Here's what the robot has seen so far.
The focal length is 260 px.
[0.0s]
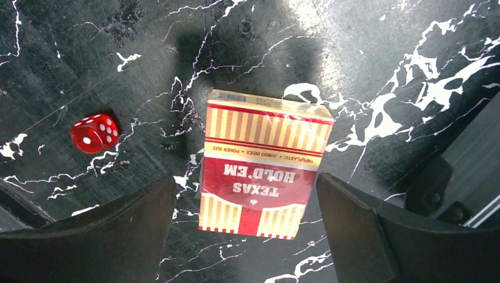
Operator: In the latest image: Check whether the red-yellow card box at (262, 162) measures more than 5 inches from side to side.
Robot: No
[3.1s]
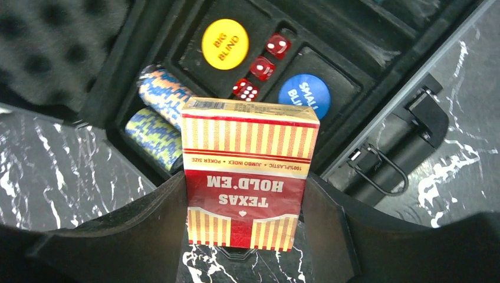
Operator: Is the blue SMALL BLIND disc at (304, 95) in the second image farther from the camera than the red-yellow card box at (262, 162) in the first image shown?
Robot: Yes
